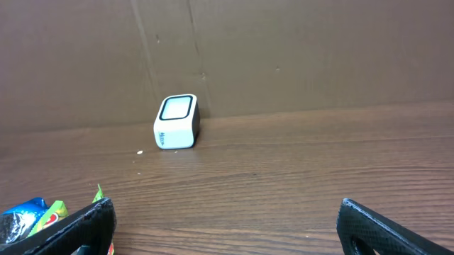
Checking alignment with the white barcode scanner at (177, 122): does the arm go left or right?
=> left
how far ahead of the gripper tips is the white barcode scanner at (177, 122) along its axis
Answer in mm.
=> 387 mm
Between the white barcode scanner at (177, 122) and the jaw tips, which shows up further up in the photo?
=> the white barcode scanner at (177, 122)
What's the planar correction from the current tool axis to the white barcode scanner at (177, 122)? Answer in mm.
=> left 105 mm, down 130 mm
